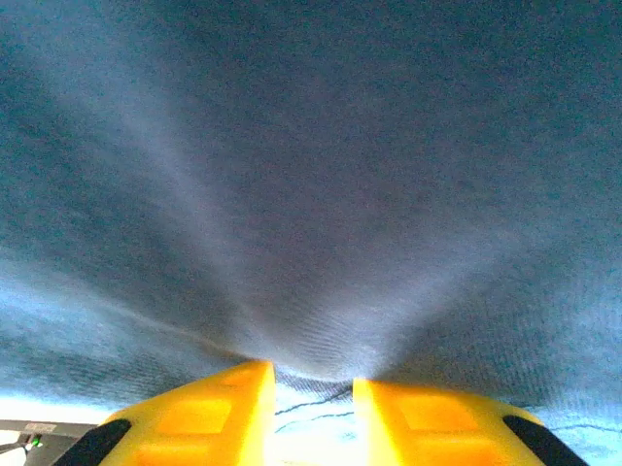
point (357, 309) range from camera	66 mm
point (400, 196) distance from viewpoint	48 mm
farther of point (133, 371) and point (371, 215)	Point (133, 371)
spatial distance point (357, 309) to point (446, 321)	16 mm
point (107, 258) depth from viewpoint	64 mm
